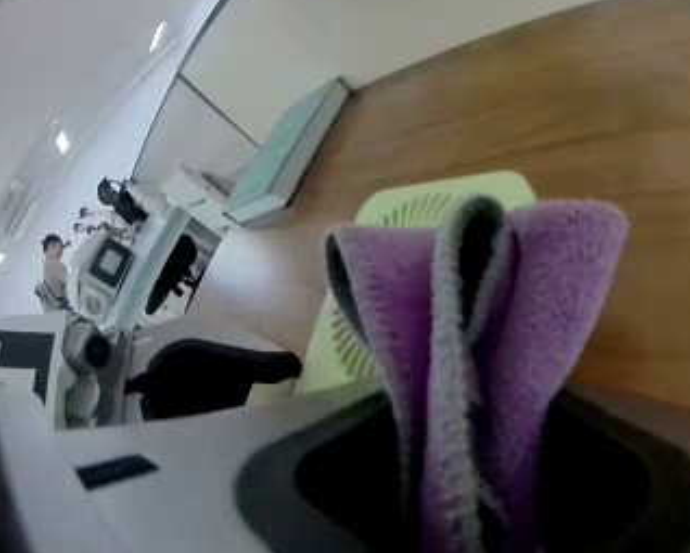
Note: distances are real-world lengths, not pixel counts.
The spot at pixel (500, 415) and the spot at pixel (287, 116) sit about 0.619 metres from each other.
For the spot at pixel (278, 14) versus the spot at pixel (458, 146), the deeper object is the spot at pixel (278, 14).
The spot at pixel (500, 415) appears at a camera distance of 0.078 metres.
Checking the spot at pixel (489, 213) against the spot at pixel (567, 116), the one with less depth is the spot at pixel (489, 213).
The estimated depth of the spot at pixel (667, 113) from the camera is 0.116 metres.
